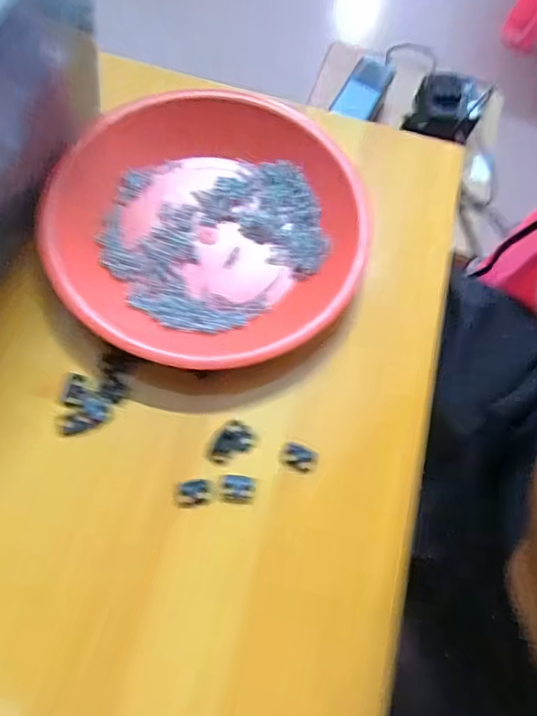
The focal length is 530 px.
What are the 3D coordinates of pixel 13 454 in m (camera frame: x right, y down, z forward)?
(-0.138, 0.052, 0.286)

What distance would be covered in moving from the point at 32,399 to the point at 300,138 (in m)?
0.237

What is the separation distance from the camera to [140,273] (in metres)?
0.323

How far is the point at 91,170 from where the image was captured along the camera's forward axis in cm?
33.4

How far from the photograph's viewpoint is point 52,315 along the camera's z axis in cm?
31.0

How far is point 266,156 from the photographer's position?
14.01 inches

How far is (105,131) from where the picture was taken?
33.7 centimetres

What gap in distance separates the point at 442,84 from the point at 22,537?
734mm

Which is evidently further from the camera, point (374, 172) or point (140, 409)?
point (374, 172)

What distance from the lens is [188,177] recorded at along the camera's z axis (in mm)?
354

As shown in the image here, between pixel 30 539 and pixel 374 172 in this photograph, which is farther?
pixel 374 172

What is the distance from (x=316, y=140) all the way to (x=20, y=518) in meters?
0.287

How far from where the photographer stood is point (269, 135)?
0.354 m

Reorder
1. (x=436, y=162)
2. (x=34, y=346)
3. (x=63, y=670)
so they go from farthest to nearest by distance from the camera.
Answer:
(x=436, y=162)
(x=34, y=346)
(x=63, y=670)

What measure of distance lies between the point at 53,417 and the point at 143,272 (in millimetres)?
101

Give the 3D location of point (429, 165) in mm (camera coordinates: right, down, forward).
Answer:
(122, -145, 397)

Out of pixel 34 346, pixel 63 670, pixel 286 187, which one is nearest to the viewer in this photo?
pixel 63 670

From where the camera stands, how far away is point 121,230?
1.095 feet

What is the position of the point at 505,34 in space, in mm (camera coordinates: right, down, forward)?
(543, -742, 1199)

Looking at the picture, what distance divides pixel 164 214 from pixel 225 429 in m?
0.146

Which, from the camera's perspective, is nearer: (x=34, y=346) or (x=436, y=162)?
(x=34, y=346)

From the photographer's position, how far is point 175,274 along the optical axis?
327 mm

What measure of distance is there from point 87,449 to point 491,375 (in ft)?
0.904
